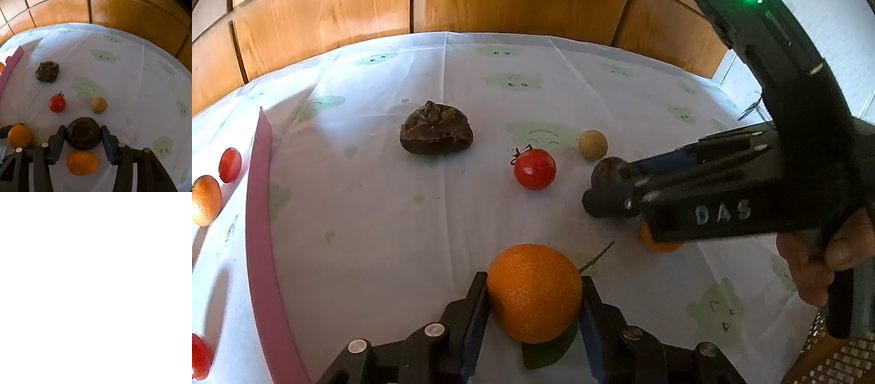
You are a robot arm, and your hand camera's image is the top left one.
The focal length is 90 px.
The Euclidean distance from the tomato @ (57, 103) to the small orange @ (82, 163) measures 0.08 metres.
